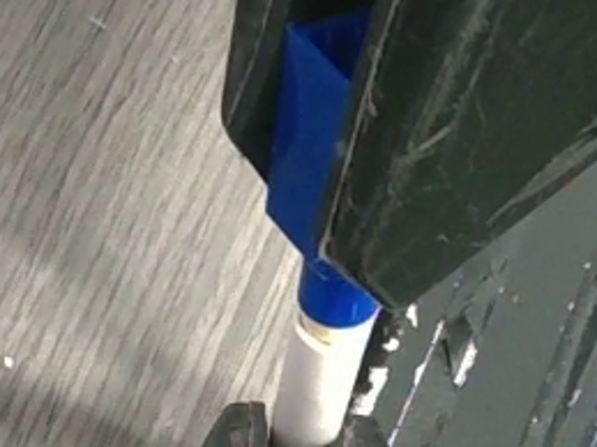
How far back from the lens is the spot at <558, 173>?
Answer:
0.091 m from the camera.
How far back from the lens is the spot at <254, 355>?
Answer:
0.174 m from the camera.
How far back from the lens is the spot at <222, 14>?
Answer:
0.174 m from the camera.
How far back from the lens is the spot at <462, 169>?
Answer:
0.083 m from the camera.
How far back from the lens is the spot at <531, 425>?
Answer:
0.204 m from the camera.
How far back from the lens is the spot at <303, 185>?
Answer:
0.095 m from the camera.
